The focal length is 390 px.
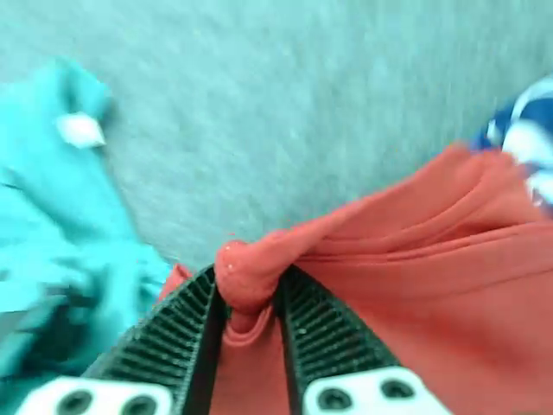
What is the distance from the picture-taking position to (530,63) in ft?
0.795

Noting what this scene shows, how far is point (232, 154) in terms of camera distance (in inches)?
9.05

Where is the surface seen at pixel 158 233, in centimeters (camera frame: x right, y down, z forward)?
(-6.2, 1.7, 22.5)

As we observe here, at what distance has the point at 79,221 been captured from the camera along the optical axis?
0.716ft

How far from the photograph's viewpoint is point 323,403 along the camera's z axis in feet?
0.240

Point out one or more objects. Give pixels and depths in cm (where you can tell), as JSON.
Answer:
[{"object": "teal shirt", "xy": [52, 217], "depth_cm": 21.9}, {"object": "red shirt", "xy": [415, 286]}]

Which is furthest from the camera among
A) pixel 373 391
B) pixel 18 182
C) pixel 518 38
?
pixel 518 38

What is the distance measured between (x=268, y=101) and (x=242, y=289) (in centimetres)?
14.5

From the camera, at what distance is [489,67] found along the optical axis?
241 mm

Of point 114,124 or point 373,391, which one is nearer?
point 373,391

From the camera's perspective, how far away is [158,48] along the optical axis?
0.755 ft

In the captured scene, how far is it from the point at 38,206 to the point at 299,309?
0.178 meters

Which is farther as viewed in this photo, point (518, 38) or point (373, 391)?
point (518, 38)

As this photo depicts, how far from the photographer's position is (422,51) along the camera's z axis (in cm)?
23.9

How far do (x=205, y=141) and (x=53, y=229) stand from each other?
9.7 centimetres

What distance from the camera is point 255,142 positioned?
0.758ft

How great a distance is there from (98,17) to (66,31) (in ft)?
0.064

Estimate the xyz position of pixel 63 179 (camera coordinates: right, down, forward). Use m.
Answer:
(-0.113, -0.013, 0.218)
